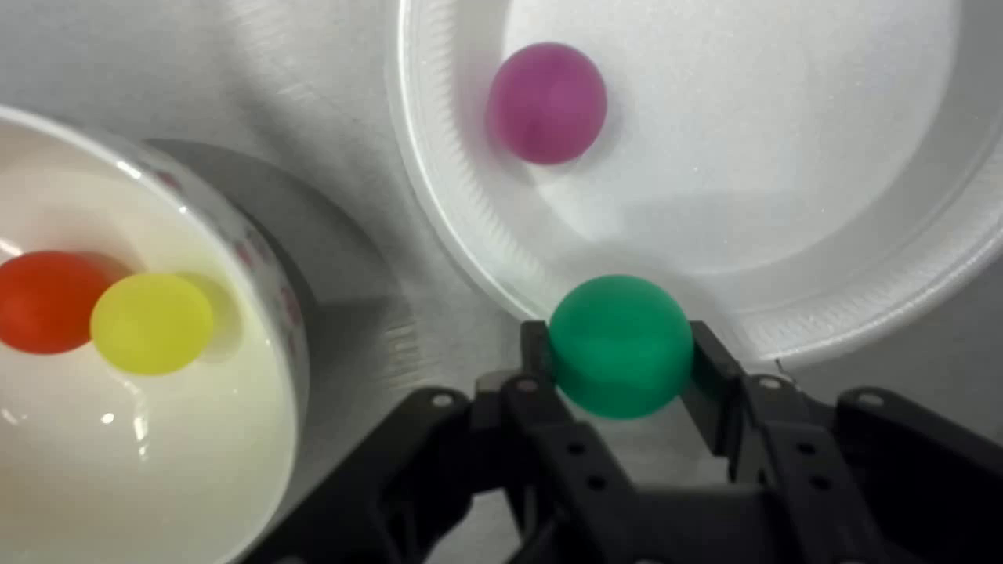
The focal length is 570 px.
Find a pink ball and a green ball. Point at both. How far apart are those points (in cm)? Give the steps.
Pink ball: pixel (547, 103), depth ≈ 18.8 cm
Green ball: pixel (619, 349), depth ≈ 14.7 cm
Gap across the image ≈ 7.8 cm
Depth gap = 18.8 - 14.7 = 4.1 cm
Total distance = sqrt(gap across the image^2 + depth gap^2) = sqrt(7.8^2 + 4.1^2) = 8.8 cm
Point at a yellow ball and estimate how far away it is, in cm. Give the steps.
Location: (152, 323)
Opposite edges: (152, 273), (152, 374)
Apparent span = 374 - 273 = 101 px
Real span ≈ 3.9 cm
Distance from the camera = focal length * real span / apparent span = 570 * 3.9 / 101 = 22.0 cm
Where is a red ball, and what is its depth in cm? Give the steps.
Location: (48, 301)
Opposite edges: (58, 251), (58, 353)
Apparent span = 353 - 251 = 102 px
Real span ≈ 3.9 cm
Distance from the camera = focal length * real span / apparent span = 570 * 3.9 / 102 = 21.8 cm
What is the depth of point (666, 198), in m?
0.23
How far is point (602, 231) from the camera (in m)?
0.23
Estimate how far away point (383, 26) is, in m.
0.21
